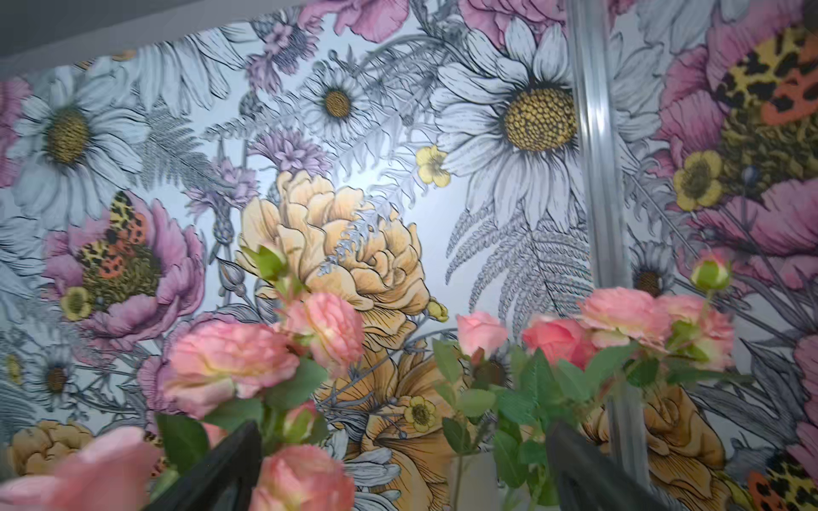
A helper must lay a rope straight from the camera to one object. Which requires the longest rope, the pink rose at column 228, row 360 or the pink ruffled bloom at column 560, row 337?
the pink ruffled bloom

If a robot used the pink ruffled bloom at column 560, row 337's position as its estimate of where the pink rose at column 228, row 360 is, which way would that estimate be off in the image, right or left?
right

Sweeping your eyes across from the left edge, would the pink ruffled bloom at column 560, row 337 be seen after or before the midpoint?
after

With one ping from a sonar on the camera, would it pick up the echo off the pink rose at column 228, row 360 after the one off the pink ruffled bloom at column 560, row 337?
no

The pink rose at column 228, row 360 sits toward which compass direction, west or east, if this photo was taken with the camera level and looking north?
west

